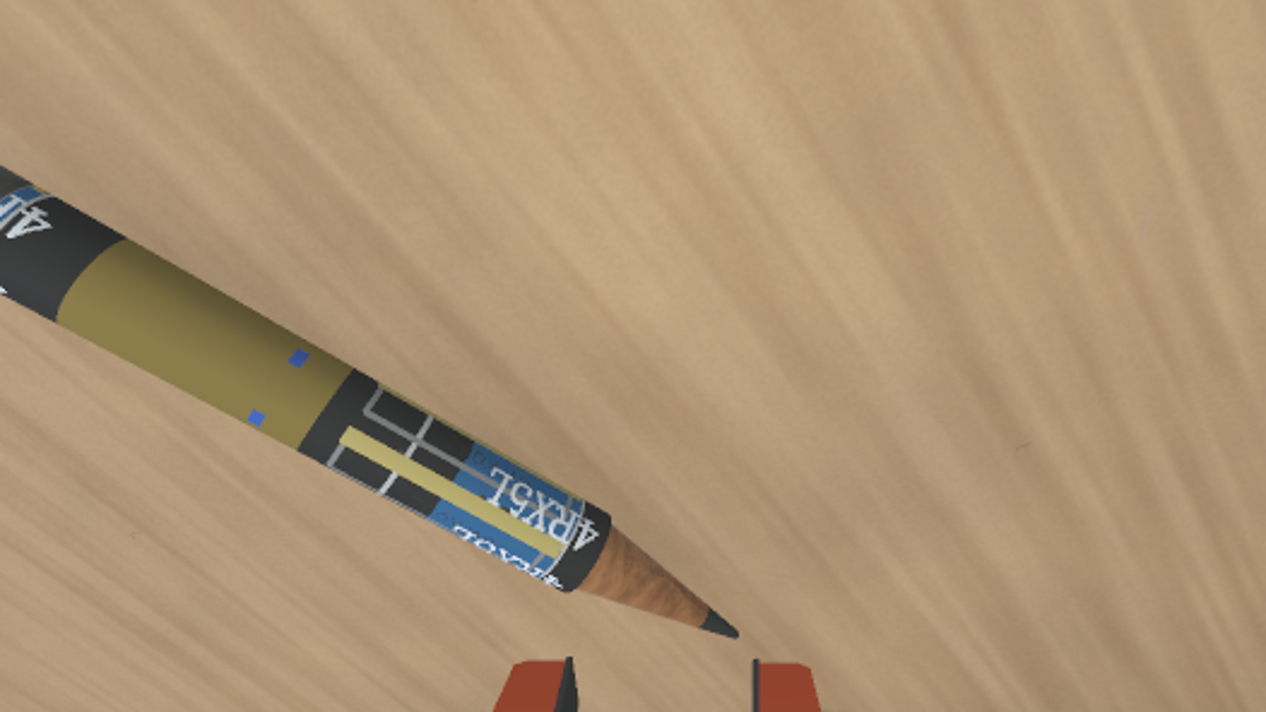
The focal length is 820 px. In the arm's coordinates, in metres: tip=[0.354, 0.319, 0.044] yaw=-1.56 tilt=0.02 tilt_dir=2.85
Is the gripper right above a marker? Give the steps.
Marker: pixel (292, 388)
Where the gripper would land: (684, 480)
Gap right in the picture ≈ -0.053 m
Gap up in the picture ≈ 0.027 m
Picture right, in the arm's axes = (cos(yaw), sin(yaw)) = (cos(-1.56), sin(-1.56)) = (0.011, -1.000)
Picture up, in the arm's axes = (-sin(yaw), cos(yaw)) = (1.000, 0.011)
Move = gap right * picture right + gap up * picture up = -0.053 * (0.011, -1.000) + 0.027 * (1.000, 0.011) = (0.026, 0.053) m
New position = tip + move = (0.354, 0.319) + (0.026, 0.053) = (0.380, 0.372) m
Length of the move = sqrt(0.026^2 + 0.053^2) = 0.059 m
Lined up (within 0.02 m)? 0.059 >= 0.02, so no
